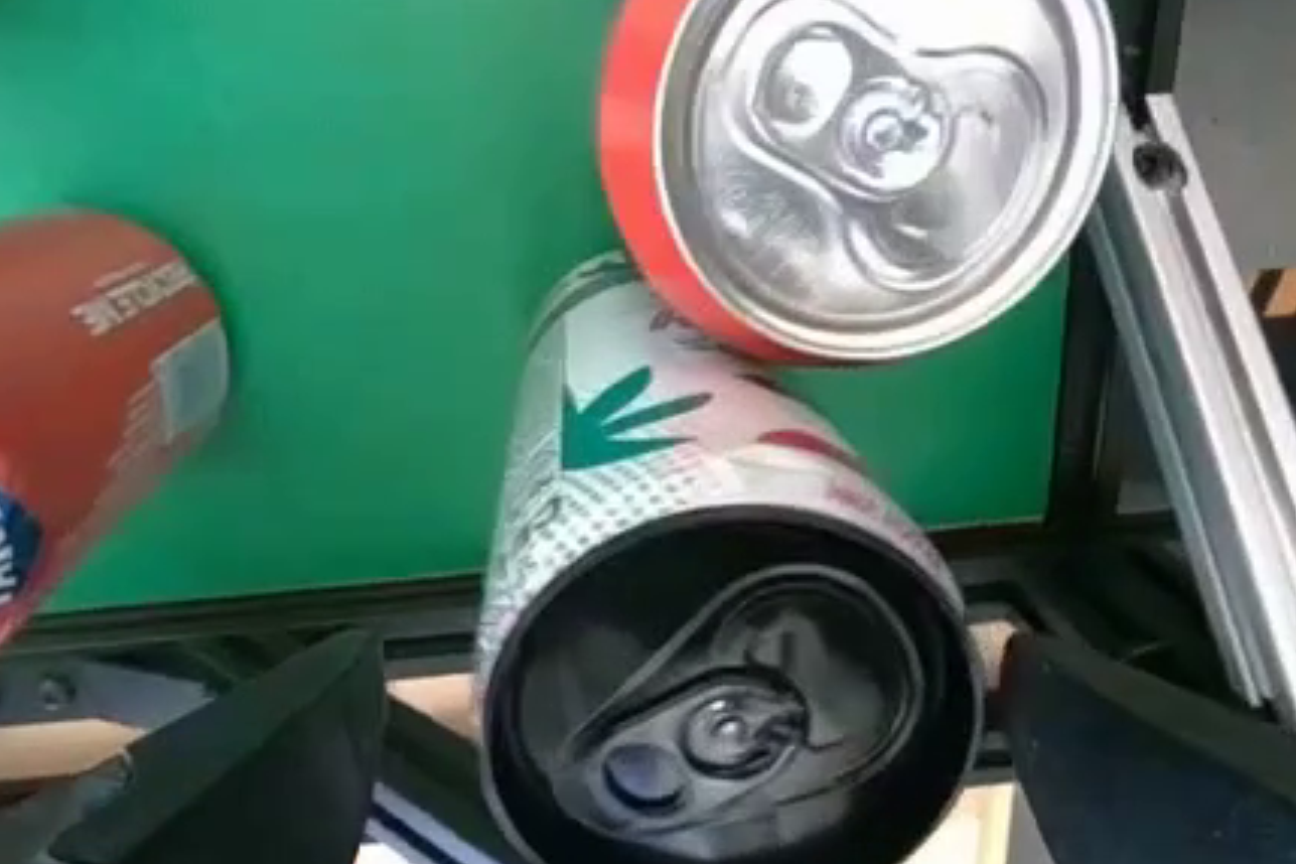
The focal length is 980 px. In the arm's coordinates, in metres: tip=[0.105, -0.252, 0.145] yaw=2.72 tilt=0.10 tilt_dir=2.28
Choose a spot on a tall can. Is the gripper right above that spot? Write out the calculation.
Tall can: pixel (732, 684)
Spot straight below the gripper: (693, 651)
Error right in the picture ≈ 0.004 m
Error up in the picture ≈ -0.005 m
Picture right, in the arm's axes = (cos(yaw), sin(yaw)) = (cos(2.72), sin(2.72)) = (-0.912, 0.409)
Picture up, in the arm's axes = (-sin(yaw), cos(yaw)) = (-0.409, -0.912)
Move = error right · picture right + error up · picture up = 0.004 · (-0.912, 0.409) + (-0.005) · (-0.409, -0.912) = (-0.002, 0.006) m
New position = tip + move = (0.105, -0.252) + (-0.002, 0.006) = (0.103, -0.246) m
Distance to move = √((-0.002)² + 0.006²) = 0.006 m
Lined up (within 0.02 m)? 0.006 < 0.02, so yes
